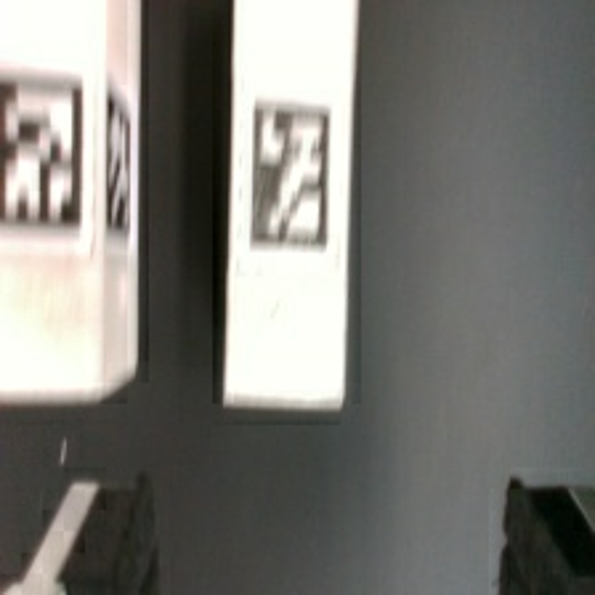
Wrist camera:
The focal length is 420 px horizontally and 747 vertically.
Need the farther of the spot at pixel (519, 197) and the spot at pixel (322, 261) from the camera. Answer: the spot at pixel (519, 197)
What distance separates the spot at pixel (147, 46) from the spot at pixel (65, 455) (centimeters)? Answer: 7.6cm
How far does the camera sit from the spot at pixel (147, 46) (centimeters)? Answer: 12.8cm
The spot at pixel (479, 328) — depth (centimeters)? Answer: 14.5cm
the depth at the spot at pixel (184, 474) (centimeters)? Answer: 13.6cm
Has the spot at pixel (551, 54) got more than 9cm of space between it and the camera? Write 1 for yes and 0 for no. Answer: 1
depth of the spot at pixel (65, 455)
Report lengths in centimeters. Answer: 13.1cm
